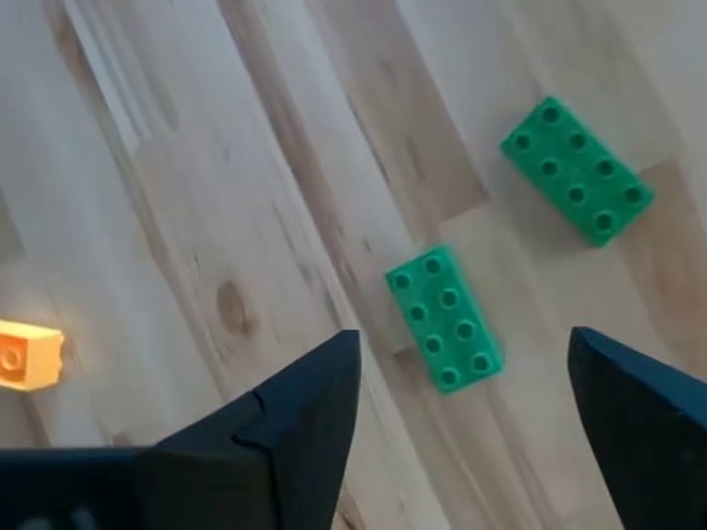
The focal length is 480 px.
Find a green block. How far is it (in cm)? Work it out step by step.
Location: (557, 153)
Endpoints: (525, 119), (628, 223)
Span in the image = √((628 − 525)² + (223 − 119)²) = 146 px
Actual span ≈ 6.2 cm
Distance = focal length × actual span ÷ span in the image = 480 × 6.2 ÷ 146 = 20.4 cm
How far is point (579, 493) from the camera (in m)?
0.231
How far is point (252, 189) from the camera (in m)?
0.259
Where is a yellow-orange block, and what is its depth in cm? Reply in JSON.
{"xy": [0, 352], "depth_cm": 27.6}
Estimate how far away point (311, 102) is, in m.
0.250
